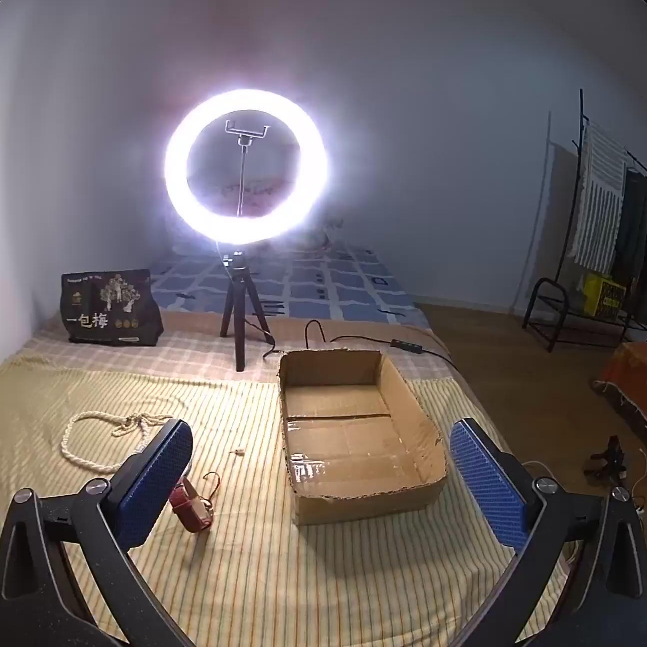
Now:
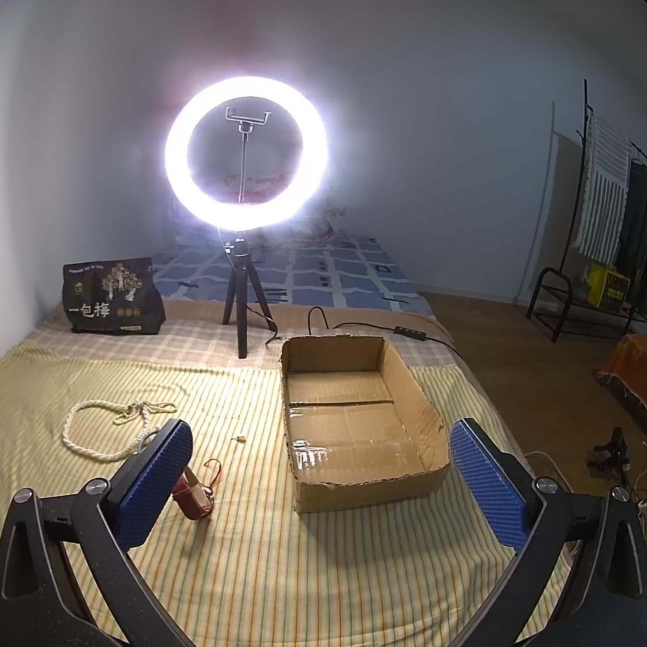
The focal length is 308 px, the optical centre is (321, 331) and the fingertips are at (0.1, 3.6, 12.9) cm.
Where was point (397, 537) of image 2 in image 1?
[395, 549]
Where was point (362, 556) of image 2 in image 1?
[361, 567]
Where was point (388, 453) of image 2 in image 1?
[386, 465]
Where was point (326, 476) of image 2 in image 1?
[325, 489]
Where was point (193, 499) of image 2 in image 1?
[193, 512]
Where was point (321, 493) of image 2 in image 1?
[320, 506]
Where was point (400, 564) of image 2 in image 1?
[398, 576]
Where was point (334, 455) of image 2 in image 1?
[332, 468]
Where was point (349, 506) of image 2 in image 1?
[347, 518]
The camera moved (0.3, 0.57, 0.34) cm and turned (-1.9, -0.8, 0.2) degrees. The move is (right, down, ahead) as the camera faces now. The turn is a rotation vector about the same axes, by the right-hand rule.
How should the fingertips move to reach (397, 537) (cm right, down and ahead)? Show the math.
Same point in image 1: (395, 549)
Lens distortion: too large to triangulate
Depth ~ 25.8 cm
Right of the camera ~ 7.9 cm
Down from the camera ~ 21.2 cm
From the fingertips = (right, down, depth) - fingertips = (7.9, 21.2, 25.8) - (0.1, 3.6, 12.9) = (7.8, 17.6, 12.9) cm
Would closing now pinch that exact spot? no
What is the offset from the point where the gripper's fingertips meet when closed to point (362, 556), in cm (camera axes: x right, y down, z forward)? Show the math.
Same point in image 1: (361, 567)
Lens distortion: too large to triangulate
Depth ~ 24.0 cm
Right of the camera ~ 4.1 cm
Down from the camera ~ 21.9 cm
From the fingertips = (right, down, depth) - fingertips = (4.1, 21.9, 24.0) - (0.1, 3.6, 12.9) = (4.0, 18.3, 11.1) cm
Would closing now pinch that exact spot? no
